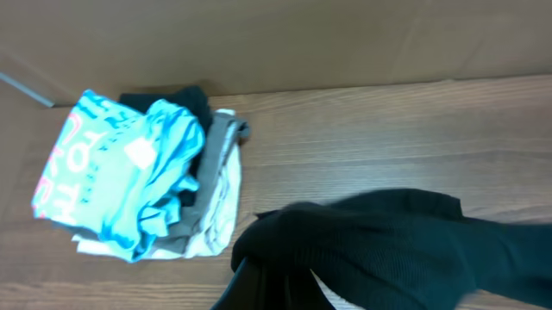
(1) Planning a pinch grasp: is the cloth seen at [116, 176] narrower than the 10 centimeters finger gap?
Solution: no
(2) The black fabric garment seen at [191, 98] is how far from the camera?
Solution: about 46.2 centimeters
